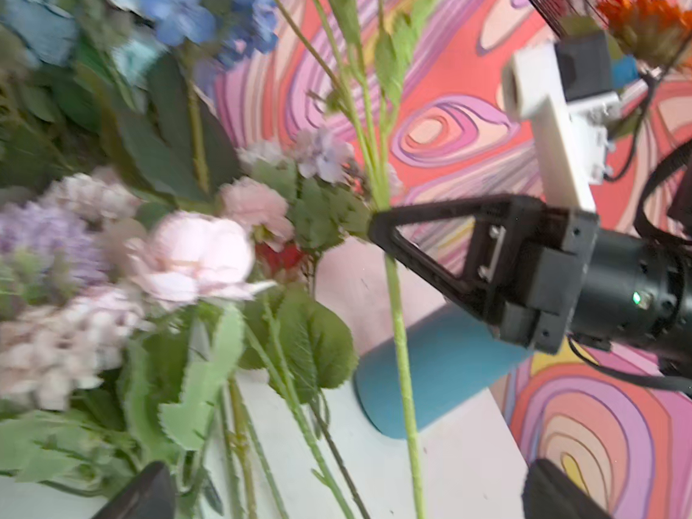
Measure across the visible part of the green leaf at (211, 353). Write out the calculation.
Real size ≈ 6.3 cm
Edges: (176, 441), (232, 305)
Apparent size = √((232 - 176)² + (441 - 305)²) = 147 px
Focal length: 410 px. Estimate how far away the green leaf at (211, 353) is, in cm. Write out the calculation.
Distance from the camera = focal length · real size / apparent size = 410 · 6.3 / 147 = 17.6 cm
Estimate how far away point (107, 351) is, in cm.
16.5
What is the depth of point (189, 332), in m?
0.188
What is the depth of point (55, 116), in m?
0.275
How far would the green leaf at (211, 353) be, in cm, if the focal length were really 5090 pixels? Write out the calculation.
Distance from the camera = focal length · real size / apparent size = 5090 · 6.3 / 147 = 218.1 cm
